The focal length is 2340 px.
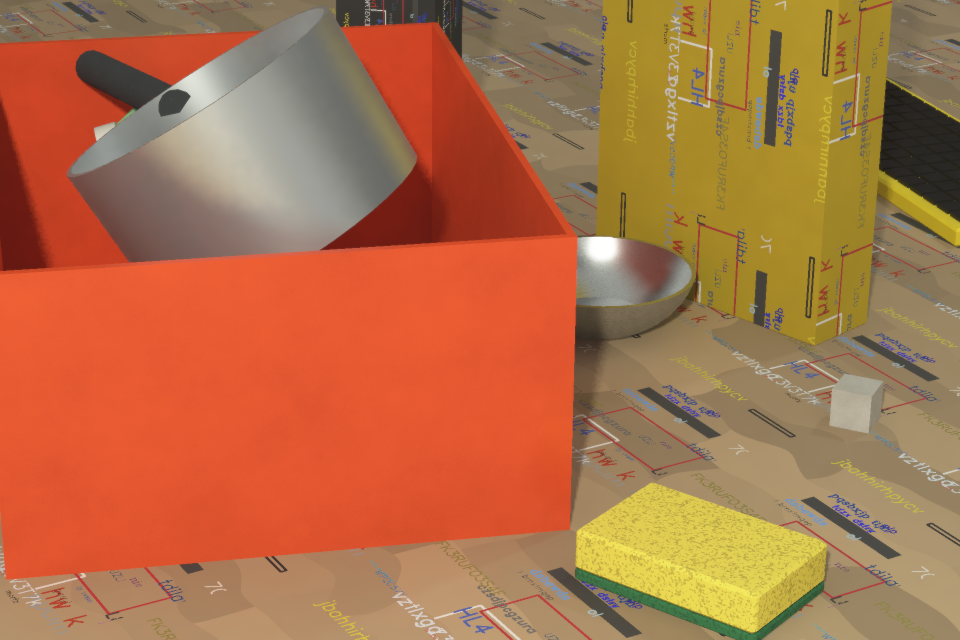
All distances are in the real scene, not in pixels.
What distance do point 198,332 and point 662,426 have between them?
1.079ft

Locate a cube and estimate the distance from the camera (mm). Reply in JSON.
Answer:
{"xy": [856, 403], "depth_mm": 1376}

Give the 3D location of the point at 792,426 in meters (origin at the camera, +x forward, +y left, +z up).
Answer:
(1.388, -0.185, -0.063)

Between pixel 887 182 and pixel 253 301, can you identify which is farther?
pixel 887 182

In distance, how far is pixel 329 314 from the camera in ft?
3.91

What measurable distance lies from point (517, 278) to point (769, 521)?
0.20 meters

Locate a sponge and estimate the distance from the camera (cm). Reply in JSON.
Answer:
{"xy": [701, 562], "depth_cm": 117.7}

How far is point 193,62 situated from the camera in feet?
5.03

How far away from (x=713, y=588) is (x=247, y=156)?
1.063 ft

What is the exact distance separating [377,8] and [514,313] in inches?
18.17

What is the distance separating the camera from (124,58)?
1524 mm

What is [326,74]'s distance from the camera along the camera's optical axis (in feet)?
4.05

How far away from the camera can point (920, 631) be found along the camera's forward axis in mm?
1173

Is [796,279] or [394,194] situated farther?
[394,194]

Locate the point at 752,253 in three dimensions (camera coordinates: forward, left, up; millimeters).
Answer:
(1512, -176, 43)

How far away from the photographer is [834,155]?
4.755ft

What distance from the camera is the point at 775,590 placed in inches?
45.72

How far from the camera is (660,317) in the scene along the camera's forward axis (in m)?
1.48
